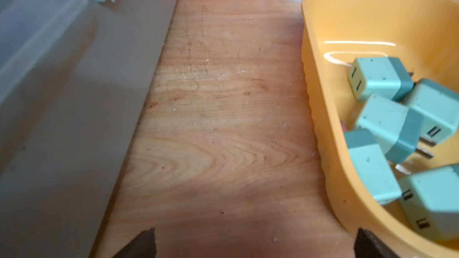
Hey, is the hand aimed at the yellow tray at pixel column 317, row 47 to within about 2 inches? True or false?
False

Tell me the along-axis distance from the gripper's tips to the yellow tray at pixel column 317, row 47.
Approximately 10.8 centimeters

